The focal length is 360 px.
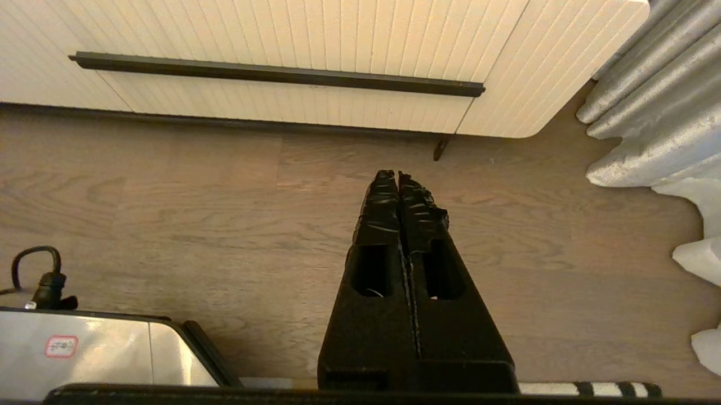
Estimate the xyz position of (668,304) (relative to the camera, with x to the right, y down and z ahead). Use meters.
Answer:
(0.599, 0.196, 0.699)

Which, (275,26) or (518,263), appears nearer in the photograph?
(275,26)

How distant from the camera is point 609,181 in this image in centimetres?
76.3

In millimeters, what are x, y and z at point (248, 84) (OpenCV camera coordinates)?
(-180, -191, 574)

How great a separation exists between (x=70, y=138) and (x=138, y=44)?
451mm

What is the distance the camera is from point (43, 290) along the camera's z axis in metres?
0.470

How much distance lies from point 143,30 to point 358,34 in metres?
0.285

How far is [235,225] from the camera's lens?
28.93 inches

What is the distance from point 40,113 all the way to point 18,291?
1.372 feet

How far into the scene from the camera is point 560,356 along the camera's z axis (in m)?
0.659

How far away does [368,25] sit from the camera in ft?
1.468

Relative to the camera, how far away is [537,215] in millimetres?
759

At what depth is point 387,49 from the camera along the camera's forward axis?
484 mm

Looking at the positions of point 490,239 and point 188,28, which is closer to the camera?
point 188,28

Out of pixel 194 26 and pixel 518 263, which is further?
pixel 518 263

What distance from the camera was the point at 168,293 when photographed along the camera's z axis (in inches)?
26.83

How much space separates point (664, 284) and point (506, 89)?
53.4 centimetres

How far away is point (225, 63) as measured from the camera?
0.526 metres

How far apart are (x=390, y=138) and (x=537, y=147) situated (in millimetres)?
333

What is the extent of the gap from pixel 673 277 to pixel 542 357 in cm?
32.9

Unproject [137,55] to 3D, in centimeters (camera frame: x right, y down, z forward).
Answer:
(-32.6, -21.6, 52.1)
